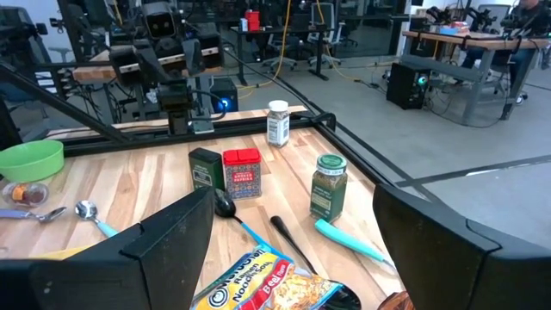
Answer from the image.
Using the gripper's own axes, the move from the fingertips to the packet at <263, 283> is 1 in left, 7 in down and 5 in forward.
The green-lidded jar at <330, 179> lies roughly 13 in from the fingertips.
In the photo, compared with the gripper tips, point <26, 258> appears lower.
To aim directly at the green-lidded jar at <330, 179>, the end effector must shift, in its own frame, down.
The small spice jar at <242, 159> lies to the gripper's left.
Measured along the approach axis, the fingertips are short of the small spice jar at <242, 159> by 14 in.
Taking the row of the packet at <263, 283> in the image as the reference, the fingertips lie above it.
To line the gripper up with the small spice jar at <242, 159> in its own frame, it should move 3 in left and 5 in down.
